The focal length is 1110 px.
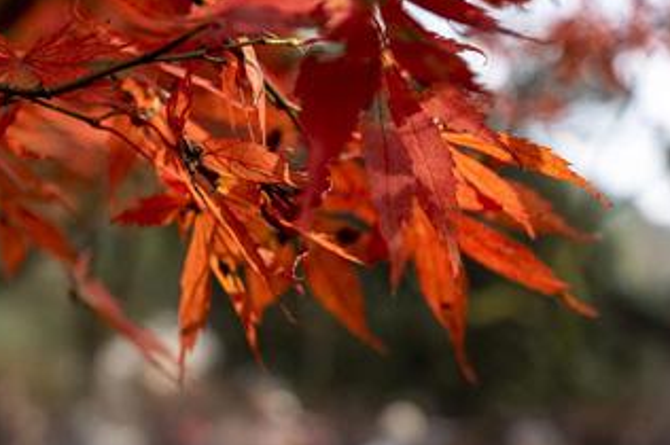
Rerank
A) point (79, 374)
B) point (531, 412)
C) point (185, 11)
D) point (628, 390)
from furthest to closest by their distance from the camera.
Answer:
point (79, 374)
point (628, 390)
point (531, 412)
point (185, 11)

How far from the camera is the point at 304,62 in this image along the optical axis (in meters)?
0.49

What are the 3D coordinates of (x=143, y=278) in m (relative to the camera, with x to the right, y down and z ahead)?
(-1.24, 0.36, 7.18)

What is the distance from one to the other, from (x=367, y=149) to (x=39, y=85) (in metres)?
0.20

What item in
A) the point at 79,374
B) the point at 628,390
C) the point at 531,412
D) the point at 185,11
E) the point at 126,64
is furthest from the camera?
the point at 79,374

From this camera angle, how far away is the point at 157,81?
64cm

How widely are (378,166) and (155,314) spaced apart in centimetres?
866

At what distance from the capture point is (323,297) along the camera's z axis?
0.70 metres

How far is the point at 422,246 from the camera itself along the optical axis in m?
0.64

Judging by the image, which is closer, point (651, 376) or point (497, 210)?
point (497, 210)

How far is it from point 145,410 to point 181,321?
8777mm

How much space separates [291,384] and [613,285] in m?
2.06

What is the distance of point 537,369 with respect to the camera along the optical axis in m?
5.75

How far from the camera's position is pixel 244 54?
1.89 feet

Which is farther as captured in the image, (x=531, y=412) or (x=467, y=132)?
(x=531, y=412)

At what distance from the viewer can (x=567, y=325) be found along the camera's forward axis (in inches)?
198

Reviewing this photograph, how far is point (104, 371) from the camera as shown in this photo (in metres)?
10.1

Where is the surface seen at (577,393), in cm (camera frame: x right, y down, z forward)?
(144, 101, 670)

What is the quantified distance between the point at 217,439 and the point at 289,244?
306 inches

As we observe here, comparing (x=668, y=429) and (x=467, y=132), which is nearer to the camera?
(x=467, y=132)

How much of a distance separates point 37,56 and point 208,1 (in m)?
0.10

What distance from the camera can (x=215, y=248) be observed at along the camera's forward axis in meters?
0.69

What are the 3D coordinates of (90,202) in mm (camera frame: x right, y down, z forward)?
(-677, -56, 3054)
